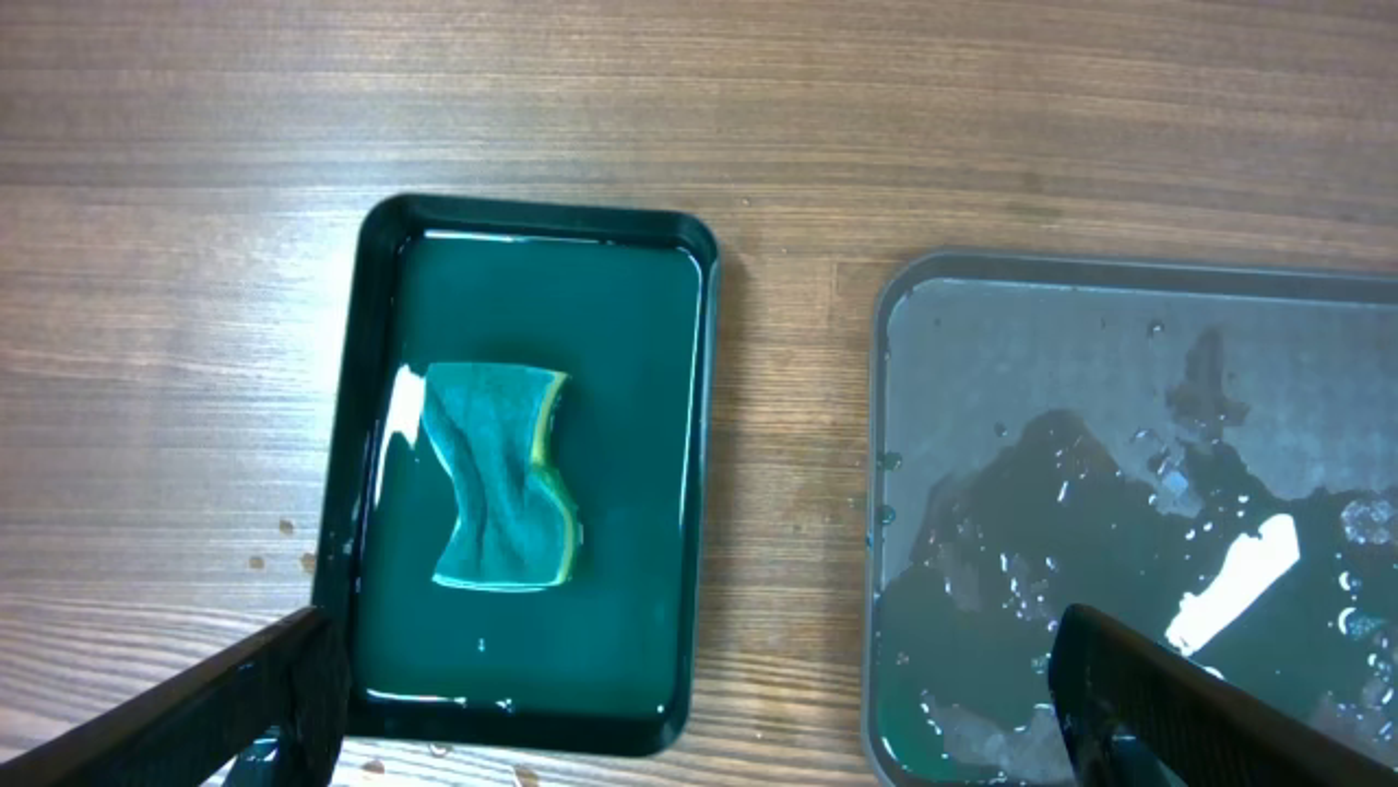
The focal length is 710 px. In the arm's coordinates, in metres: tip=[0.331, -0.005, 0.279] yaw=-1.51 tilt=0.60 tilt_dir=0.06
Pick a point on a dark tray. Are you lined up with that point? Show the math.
Dark tray: at (560, 287)
Where the gripper would land, going straight down: (694, 538)
Error right in the picture ≈ -0.078 m
Error up in the picture ≈ 0.138 m
Picture right, in the arm's axes = (cos(yaw), sin(yaw)) = (cos(-1.51), sin(-1.51)) = (0.061, -0.998)
Picture up, in the arm's axes = (-sin(yaw), cos(yaw)) = (0.998, 0.061)
Move = error right × picture right + error up × picture up = -0.078 × (0.061, -0.998) + 0.138 × (0.998, 0.061) = (0.133, 0.086) m
Goal = tip + move = (0.331, -0.005) + (0.133, 0.086) = (0.464, 0.081) m
Distance to move = √(0.133² + 0.086²) = 0.158 m
Lined up (within 0.02 m)? 0.158 ≥ 0.02, so no
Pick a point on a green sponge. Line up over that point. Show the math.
Green sponge: at (488, 403)
Where the gripper would land, going straight down: (694, 538)
Error right in the picture ≈ -0.108 m
Error up in the picture ≈ 0.068 m
Picture right, in the arm's axes = (cos(yaw), sin(yaw)) = (cos(-1.51), sin(-1.51)) = (0.061, -0.998)
Picture up, in the arm's axes = (-sin(yaw), cos(yaw)) = (0.998, 0.061)
Move = error right × picture right + error up × picture up = -0.108 × (0.061, -0.998) + 0.068 × (0.998, 0.061) = (0.061, 0.112) m
Goal = tip + move = (0.331, -0.005) + (0.061, 0.112) = (0.392, 0.107) m
Distance to move = √(0.061² + 0.112²) = 0.128 m
Already lined up (within 0.02 m)? 0.128 ≥ 0.02, so no
